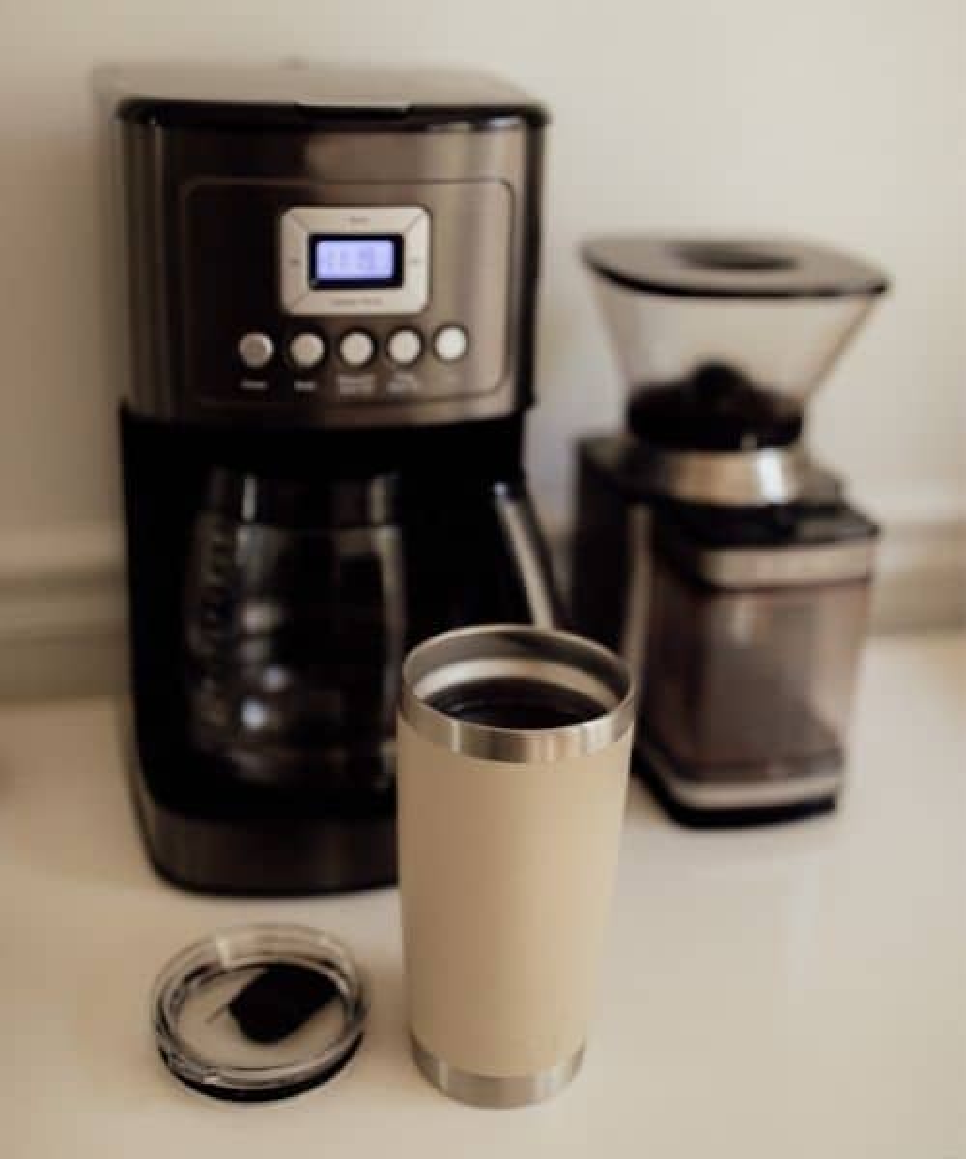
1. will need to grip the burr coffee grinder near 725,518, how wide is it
13.3 cm
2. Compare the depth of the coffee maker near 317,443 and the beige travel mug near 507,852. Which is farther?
The coffee maker
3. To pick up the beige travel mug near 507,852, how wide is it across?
8.1 cm
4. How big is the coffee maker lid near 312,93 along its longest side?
18.4 cm
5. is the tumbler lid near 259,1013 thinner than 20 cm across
Yes
